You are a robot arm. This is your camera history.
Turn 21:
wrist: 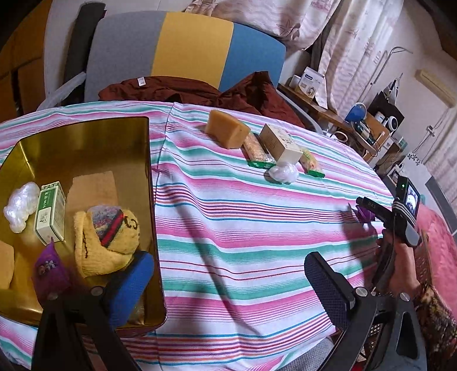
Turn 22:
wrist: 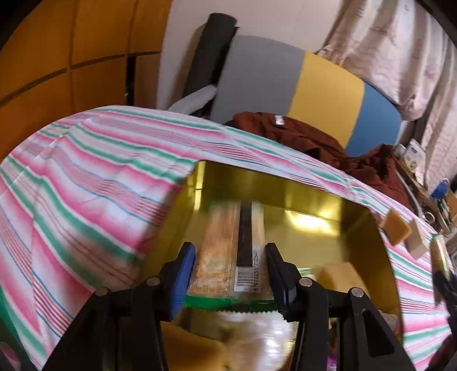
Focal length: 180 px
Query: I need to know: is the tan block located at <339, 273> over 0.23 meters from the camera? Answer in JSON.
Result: {"value": false}
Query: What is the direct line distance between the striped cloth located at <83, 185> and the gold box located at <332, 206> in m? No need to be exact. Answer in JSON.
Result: {"value_m": 0.38}
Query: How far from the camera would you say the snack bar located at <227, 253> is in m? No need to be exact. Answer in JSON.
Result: {"value_m": 0.11}
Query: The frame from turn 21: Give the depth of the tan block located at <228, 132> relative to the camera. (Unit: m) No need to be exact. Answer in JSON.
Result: {"value_m": 0.32}
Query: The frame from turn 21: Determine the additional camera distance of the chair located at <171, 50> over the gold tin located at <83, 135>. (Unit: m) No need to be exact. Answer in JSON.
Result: {"value_m": 0.47}
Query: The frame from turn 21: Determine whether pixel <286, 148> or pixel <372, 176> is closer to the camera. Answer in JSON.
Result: {"value": "pixel <286, 148>"}
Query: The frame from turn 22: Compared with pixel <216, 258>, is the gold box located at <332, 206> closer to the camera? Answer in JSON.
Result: {"value": false}
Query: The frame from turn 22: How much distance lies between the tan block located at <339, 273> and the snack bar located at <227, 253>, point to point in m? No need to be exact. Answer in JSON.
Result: {"value_m": 0.14}
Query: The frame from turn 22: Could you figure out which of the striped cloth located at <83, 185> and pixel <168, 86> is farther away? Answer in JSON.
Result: {"value": "pixel <168, 86>"}
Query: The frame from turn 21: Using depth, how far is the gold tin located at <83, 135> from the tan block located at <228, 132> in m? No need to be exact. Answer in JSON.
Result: {"value_m": 0.26}
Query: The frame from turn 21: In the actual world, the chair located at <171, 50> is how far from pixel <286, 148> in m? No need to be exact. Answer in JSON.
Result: {"value_m": 0.82}
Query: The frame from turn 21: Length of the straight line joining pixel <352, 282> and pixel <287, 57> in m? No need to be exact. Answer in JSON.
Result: {"value_m": 1.54}
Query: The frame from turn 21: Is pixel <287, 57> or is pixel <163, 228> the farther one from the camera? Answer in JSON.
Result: {"value": "pixel <287, 57>"}
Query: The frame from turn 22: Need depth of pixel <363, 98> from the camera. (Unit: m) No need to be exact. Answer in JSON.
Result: {"value_m": 0.70}
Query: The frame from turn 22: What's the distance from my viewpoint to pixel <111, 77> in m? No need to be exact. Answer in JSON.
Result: {"value_m": 0.62}
